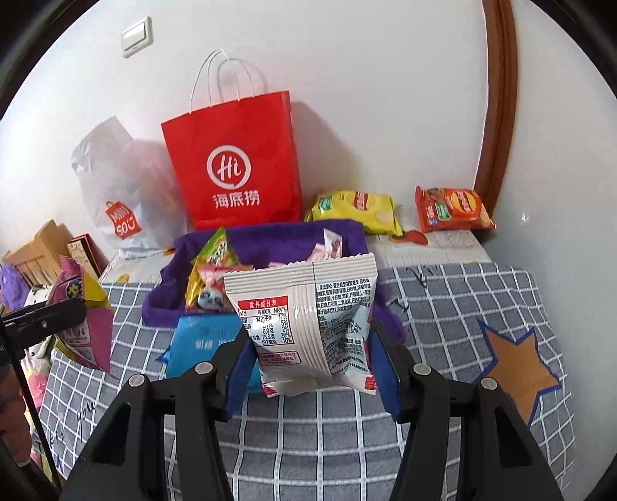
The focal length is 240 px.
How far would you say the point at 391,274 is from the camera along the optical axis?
360mm

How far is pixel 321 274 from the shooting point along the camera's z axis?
0.327 feet

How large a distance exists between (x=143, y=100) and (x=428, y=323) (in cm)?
70.5

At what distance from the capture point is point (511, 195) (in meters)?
0.40

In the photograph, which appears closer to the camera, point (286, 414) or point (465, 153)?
point (286, 414)

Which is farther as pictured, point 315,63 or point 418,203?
point 418,203

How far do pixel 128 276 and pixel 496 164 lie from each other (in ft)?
2.94

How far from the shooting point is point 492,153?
1.338 ft

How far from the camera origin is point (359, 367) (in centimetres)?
10.3

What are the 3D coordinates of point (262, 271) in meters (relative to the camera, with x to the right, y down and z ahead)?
(-0.022, 0.005, 0.104)

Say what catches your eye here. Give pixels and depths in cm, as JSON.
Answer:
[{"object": "grid cloth", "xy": [444, 301], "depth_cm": 31.5}]

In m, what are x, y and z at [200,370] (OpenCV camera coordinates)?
(-0.040, 0.039, 0.072)

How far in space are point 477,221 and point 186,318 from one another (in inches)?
22.74

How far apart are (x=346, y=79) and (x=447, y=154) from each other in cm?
29.0

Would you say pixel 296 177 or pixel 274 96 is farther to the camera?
pixel 296 177

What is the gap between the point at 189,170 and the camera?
0.38 m

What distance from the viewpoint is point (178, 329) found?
0.25 metres

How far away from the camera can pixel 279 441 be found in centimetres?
19.7
